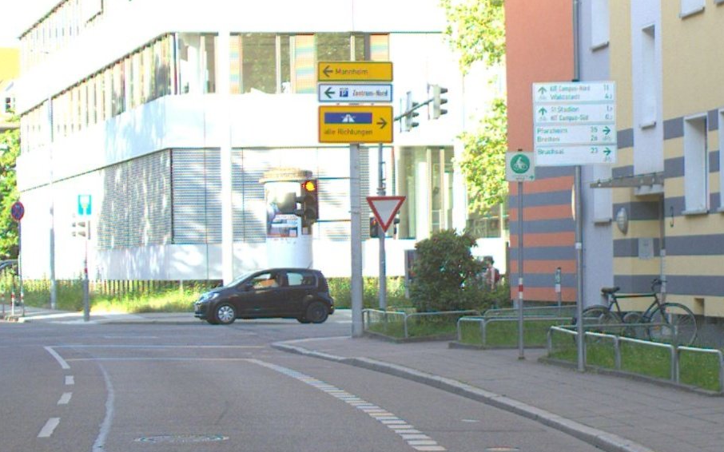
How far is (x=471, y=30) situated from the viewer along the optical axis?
74.6 metres

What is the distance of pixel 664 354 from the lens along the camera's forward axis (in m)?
35.0

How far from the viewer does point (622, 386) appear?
29379mm

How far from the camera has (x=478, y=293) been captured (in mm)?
50816

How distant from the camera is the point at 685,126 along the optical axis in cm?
4014

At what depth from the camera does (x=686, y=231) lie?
41.8 metres

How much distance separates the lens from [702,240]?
128ft

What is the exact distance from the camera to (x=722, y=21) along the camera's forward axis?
37764 mm

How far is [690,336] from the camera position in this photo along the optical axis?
3411cm
